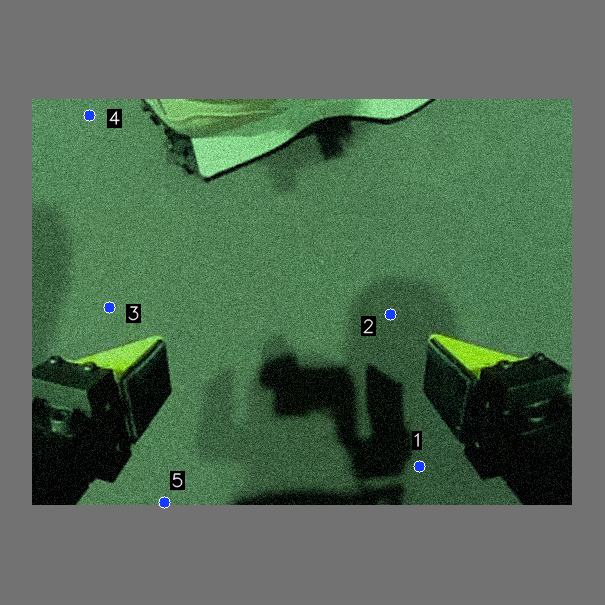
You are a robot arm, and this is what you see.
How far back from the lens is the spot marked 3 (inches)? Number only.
10.0
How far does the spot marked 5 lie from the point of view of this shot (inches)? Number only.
8.9
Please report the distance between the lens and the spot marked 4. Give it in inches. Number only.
11.4
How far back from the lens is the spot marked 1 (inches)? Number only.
8.5
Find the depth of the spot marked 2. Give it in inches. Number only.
9.2
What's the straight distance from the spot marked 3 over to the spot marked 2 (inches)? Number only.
8.2
